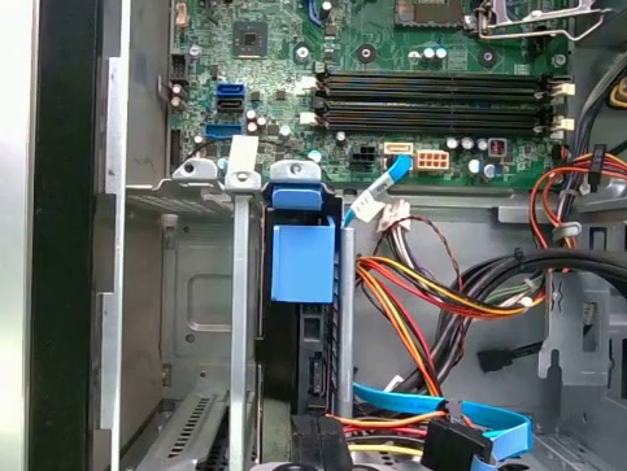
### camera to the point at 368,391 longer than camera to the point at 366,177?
No.

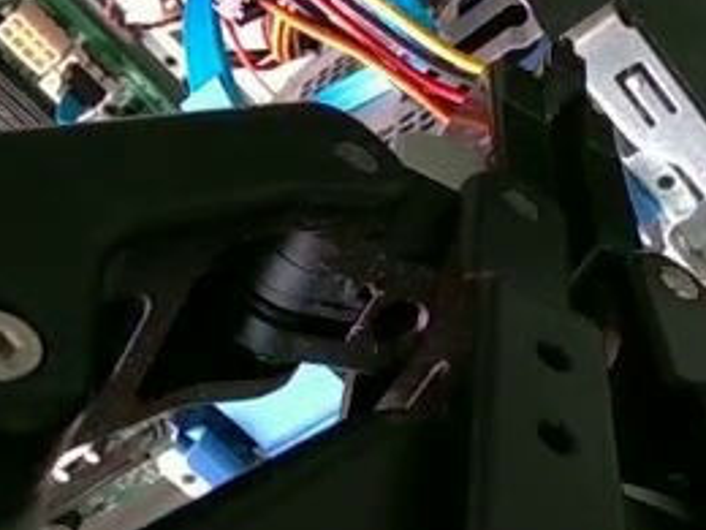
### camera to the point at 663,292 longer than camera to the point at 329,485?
Yes.

